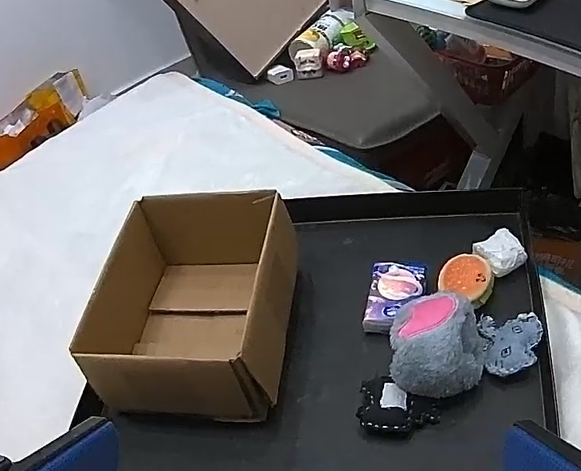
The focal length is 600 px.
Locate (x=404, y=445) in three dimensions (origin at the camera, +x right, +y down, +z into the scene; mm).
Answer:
(92, 169, 456)

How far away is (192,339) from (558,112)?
820 millimetres

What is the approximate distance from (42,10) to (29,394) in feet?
4.923

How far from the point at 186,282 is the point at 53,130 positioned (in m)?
1.222

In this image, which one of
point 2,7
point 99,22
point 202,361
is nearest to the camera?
point 202,361

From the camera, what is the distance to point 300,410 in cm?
50.2

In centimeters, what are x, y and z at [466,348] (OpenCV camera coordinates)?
(14.0, 8.9, 45.5)

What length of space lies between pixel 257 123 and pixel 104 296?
1.341 feet

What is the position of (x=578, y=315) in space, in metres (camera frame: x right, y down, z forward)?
(0.263, 0.070, 0.497)

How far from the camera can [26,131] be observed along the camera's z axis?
1557 millimetres

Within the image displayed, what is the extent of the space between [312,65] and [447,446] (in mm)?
742

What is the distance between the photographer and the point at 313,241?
65.3 cm

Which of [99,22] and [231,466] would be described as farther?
[99,22]

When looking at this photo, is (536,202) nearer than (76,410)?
No

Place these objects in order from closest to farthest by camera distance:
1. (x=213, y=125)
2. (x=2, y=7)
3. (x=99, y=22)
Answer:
(x=213, y=125), (x=2, y=7), (x=99, y=22)

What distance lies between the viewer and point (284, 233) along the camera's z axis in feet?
1.846

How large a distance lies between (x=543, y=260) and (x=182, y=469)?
0.739 metres

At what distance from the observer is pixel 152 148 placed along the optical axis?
88.1cm

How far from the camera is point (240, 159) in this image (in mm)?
803

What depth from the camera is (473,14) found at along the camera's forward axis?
1.655 ft

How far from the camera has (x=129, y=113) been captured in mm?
981

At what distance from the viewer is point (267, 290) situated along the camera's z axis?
50.9cm
